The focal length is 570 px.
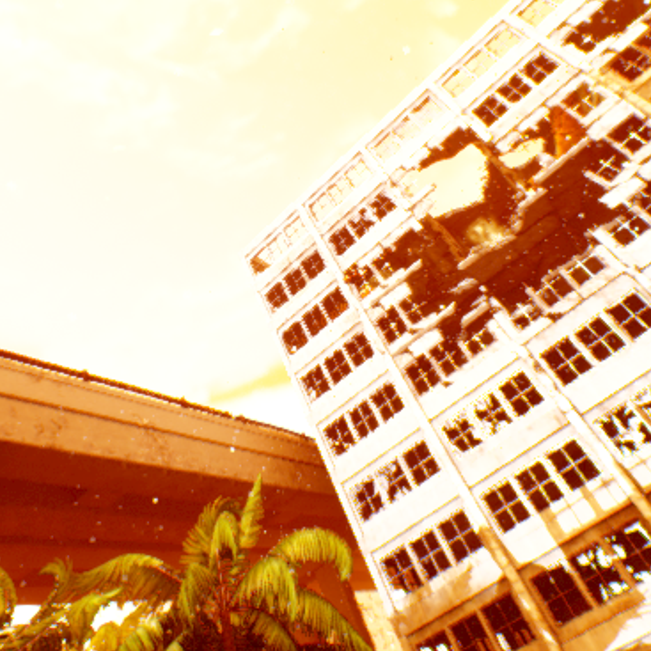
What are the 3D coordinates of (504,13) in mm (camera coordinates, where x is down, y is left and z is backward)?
(-16550, -9458, -28676)

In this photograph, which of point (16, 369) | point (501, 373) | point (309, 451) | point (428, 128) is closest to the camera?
point (16, 369)

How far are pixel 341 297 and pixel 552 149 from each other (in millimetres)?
15754

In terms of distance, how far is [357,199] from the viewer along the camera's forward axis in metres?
30.9

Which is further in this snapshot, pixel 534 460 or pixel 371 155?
pixel 371 155

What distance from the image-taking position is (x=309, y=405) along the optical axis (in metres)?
29.0

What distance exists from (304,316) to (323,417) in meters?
5.69

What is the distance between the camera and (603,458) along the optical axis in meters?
21.0

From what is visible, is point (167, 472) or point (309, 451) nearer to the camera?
point (167, 472)

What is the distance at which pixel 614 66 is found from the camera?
1037 inches

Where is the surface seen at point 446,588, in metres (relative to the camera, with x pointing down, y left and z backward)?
(9.41, -4.33, -22.96)

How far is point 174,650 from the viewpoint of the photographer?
550 inches

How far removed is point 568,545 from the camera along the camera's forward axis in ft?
69.5

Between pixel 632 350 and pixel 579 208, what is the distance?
33.0 ft

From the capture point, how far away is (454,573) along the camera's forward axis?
75.6 feet

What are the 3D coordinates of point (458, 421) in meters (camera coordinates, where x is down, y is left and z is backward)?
(4.10, -5.94, -27.21)

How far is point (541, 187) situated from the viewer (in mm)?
25816

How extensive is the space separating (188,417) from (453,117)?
64.8 feet

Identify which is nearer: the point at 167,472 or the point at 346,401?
the point at 167,472

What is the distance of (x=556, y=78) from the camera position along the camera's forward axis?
1025 inches

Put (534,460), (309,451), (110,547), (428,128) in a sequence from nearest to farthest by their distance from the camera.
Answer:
(534,460) → (110,547) → (428,128) → (309,451)

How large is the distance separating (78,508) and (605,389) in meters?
20.5

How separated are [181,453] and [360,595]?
63743mm
